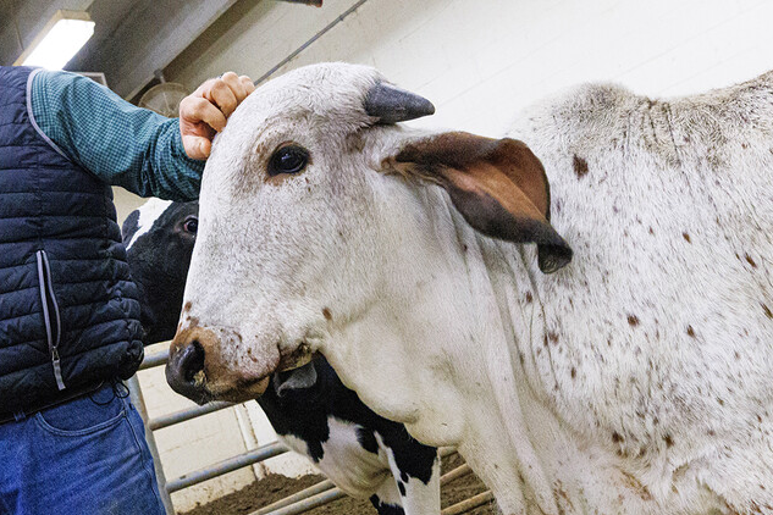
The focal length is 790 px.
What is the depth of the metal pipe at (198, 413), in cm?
309.0
